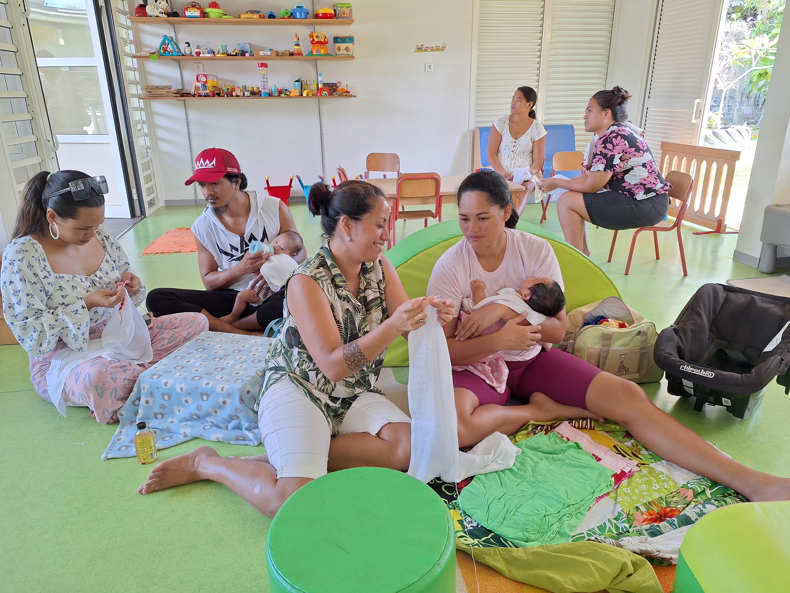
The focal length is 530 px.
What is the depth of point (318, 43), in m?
6.70
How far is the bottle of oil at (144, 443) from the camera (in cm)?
213.3
